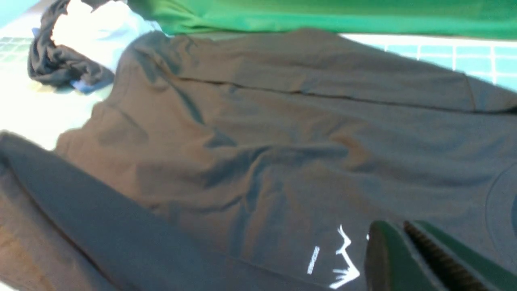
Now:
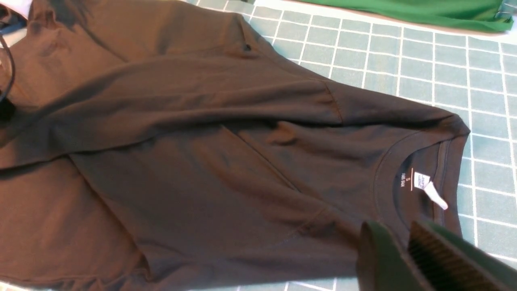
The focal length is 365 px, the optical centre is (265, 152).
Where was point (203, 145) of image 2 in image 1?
[280, 174]
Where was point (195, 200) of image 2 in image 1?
[272, 230]
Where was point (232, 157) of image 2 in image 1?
[311, 186]
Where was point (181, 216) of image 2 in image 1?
[257, 247]
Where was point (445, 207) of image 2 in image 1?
out of view
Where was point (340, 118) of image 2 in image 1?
[434, 141]
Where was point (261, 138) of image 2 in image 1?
[342, 165]
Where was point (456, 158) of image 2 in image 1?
out of view
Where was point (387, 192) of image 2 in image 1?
[505, 222]
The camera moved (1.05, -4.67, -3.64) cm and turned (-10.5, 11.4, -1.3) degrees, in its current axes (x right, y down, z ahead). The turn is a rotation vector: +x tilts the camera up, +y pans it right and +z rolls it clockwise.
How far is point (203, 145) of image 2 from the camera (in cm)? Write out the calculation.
Match in image 1: (280, 174)
Lens distortion: small
Corrected for the turn = (280, 174) rotated by (10.5, -11.4, 1.3) degrees = (207, 106)
Disparity in y = 106 − 145 = -39 px
Pixels from centre = 106 − 152 = -46 px
Depth = (focal length × move down − pixels from centre × move ahead) / disparity = (365 × (-4.67) − (-46) × (-3.64)) / (-39) = (-1704.55 − 167.44) / (-39) = -1871.99 / (-39) = 48.0 cm
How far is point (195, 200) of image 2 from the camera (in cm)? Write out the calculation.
Match in image 1: (272, 230)
Lens distortion: small
Corrected for the turn = (272, 230) rotated by (10.5, -11.4, 1.3) degrees = (198, 162)
Disparity in y = 162 − 200 = -38 px
Pixels from centre = 162 − 152 = 10 px
Depth = (focal length × move down − pixels from centre × move ahead) / disparity = (365 × (-4.67) − 10 × (-3.64)) / (-38) = (-1704.55 − (-36.4)) / (-38) = -1668.15 / (-38) = 43.9 cm
